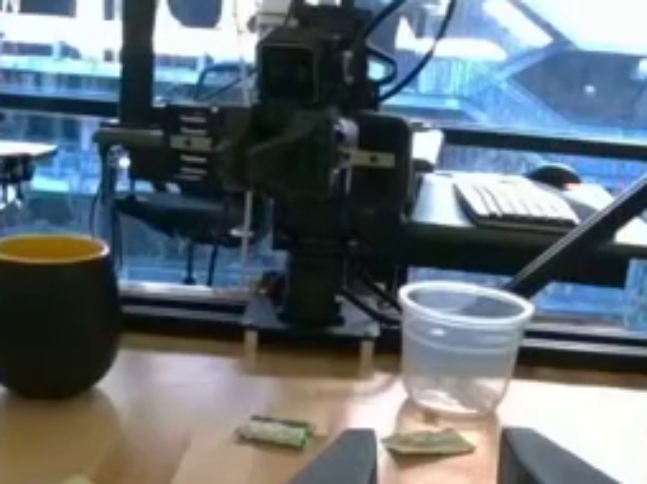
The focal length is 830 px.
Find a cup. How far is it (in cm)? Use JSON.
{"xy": [47, 281], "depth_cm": 56.9}
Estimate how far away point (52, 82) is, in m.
3.295
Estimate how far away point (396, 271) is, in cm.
103.5
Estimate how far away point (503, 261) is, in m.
1.054
